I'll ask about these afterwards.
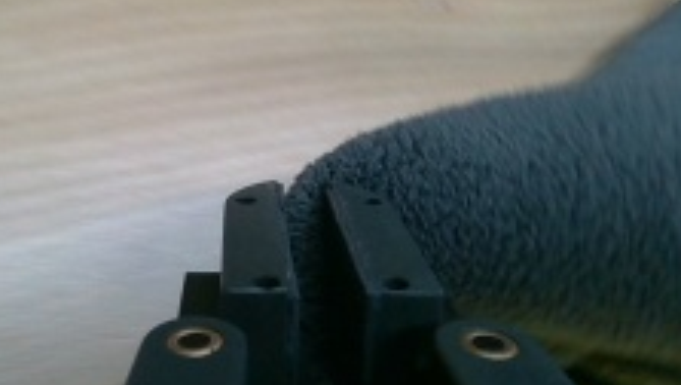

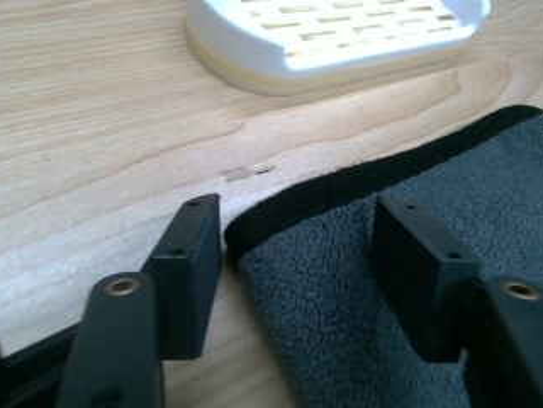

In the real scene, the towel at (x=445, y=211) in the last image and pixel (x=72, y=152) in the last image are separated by 125 millimeters, point to point.
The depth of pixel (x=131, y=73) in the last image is 138 millimeters.
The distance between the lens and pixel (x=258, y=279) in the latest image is 103 millimeters.
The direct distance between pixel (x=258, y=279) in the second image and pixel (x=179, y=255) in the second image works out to 37 millimeters.
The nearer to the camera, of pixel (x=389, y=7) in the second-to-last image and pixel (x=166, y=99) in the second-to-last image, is pixel (x=166, y=99) in the second-to-last image.
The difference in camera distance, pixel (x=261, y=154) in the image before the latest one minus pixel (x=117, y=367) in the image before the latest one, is 45 millimeters.
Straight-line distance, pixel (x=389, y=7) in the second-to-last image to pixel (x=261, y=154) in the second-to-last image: 87 millimeters.
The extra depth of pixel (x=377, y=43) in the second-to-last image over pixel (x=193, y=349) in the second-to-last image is 139 millimeters.
